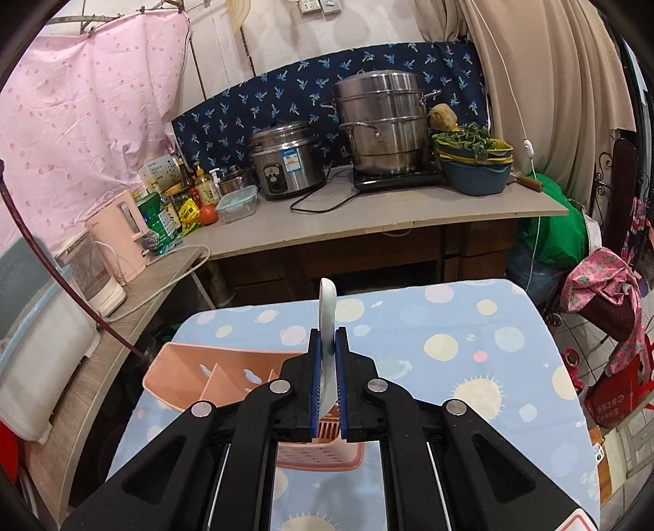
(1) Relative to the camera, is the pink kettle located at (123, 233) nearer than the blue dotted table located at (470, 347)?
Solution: no
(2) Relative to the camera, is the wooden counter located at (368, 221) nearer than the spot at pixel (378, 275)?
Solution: yes
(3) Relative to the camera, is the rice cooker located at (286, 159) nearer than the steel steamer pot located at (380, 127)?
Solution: no
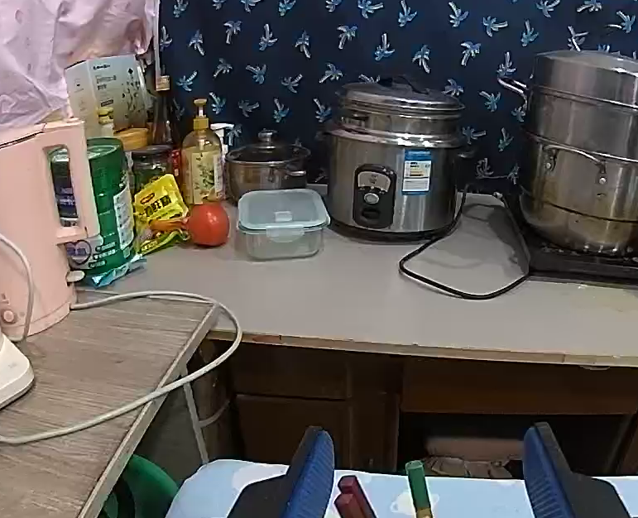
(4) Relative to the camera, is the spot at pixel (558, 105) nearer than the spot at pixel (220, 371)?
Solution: yes
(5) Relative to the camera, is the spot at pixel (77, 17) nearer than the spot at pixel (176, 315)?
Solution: no
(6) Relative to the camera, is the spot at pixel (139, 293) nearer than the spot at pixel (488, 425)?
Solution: yes
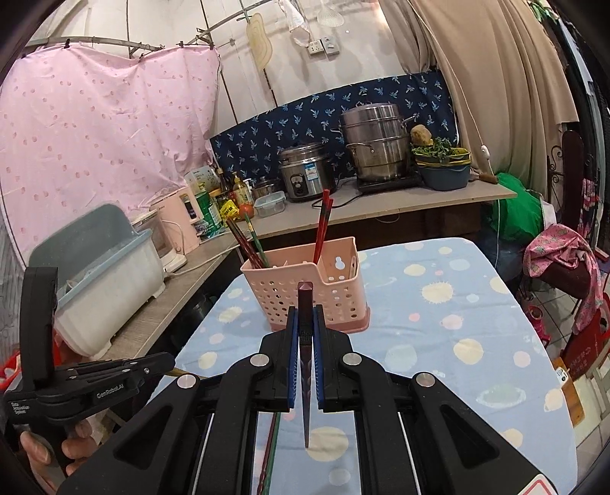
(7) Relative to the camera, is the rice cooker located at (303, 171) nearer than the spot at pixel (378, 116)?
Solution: no
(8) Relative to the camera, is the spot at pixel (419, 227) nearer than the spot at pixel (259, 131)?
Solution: yes
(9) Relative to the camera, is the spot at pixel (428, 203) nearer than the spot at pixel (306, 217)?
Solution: yes
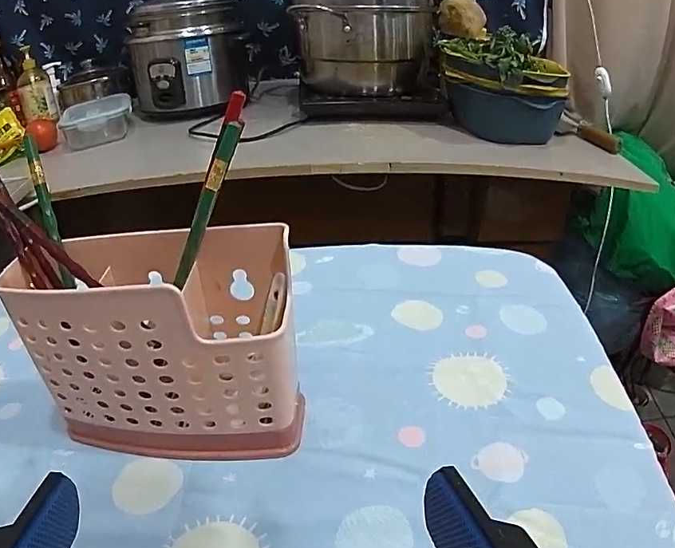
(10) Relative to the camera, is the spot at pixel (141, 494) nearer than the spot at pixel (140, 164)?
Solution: yes
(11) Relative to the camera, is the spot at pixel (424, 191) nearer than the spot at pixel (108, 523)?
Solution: no
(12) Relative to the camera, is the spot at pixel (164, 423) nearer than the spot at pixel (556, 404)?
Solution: yes
